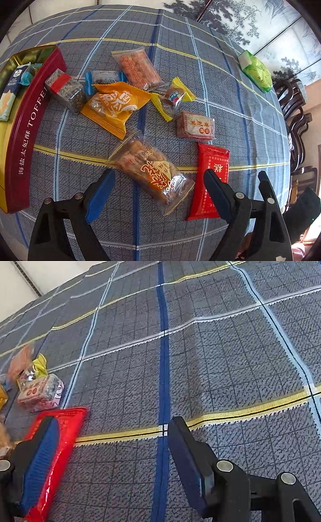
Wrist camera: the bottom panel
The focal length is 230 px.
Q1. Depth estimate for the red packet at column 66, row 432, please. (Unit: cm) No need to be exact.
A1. 17 cm

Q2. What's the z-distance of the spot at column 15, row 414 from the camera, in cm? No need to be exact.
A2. 24 cm

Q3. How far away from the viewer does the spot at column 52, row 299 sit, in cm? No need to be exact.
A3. 50 cm

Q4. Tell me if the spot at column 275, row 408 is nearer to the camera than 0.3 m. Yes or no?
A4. yes

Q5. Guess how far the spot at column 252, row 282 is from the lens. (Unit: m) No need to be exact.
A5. 0.22 m

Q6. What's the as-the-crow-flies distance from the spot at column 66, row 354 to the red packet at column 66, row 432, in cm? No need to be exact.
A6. 14 cm

